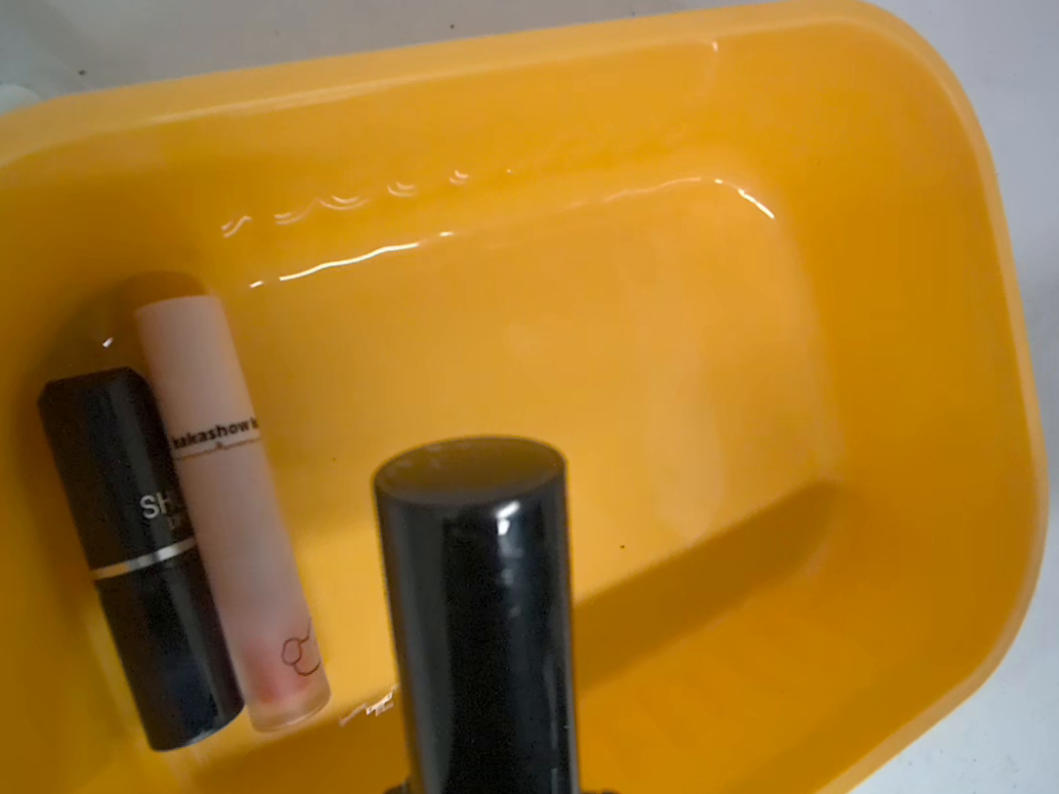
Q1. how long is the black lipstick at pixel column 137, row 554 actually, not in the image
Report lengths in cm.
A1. 7.5 cm

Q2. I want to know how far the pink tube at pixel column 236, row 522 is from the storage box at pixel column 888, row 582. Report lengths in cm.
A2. 18.7 cm

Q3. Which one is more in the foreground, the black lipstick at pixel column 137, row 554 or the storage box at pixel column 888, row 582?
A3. the black lipstick

